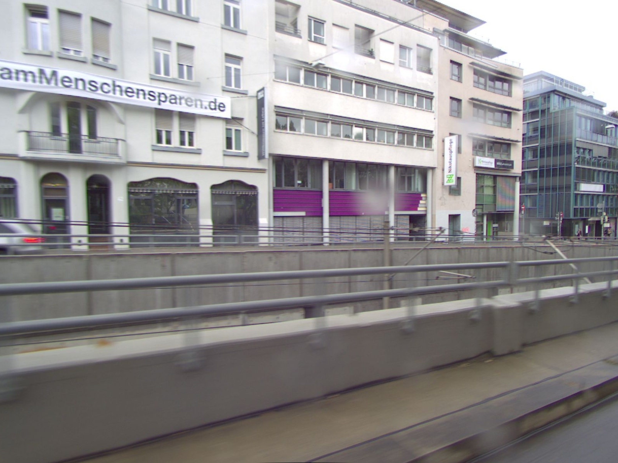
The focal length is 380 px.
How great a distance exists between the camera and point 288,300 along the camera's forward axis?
12186 mm

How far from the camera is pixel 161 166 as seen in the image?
67.2 feet

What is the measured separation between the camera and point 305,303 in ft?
42.1

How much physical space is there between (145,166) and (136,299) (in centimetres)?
1209

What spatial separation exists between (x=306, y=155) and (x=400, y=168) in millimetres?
12637

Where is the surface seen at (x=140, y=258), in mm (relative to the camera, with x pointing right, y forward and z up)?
(-4380, 9837, -674)

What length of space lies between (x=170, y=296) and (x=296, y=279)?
3884mm

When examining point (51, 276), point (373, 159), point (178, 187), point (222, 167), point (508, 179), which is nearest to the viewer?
point (51, 276)

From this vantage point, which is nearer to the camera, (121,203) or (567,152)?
(121,203)

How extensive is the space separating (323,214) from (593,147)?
43.8 meters

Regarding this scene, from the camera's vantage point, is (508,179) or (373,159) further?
(508,179)

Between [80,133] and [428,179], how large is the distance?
25.6 meters

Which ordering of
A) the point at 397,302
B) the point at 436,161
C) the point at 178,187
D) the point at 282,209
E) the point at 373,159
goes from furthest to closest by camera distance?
the point at 436,161
the point at 373,159
the point at 282,209
the point at 178,187
the point at 397,302

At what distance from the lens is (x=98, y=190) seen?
21309 millimetres

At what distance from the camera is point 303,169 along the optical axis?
3247cm

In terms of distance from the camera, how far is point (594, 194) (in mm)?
51198

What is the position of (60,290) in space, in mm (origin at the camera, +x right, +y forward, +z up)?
(-5855, 8929, -1333)

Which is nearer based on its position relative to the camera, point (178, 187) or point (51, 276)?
point (51, 276)

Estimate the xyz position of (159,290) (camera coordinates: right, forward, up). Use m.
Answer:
(-3.99, 10.11, -1.51)

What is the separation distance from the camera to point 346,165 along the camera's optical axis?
29371mm

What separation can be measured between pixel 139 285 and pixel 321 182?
60.0 feet

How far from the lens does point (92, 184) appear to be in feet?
69.3

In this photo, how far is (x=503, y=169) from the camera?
38589 millimetres
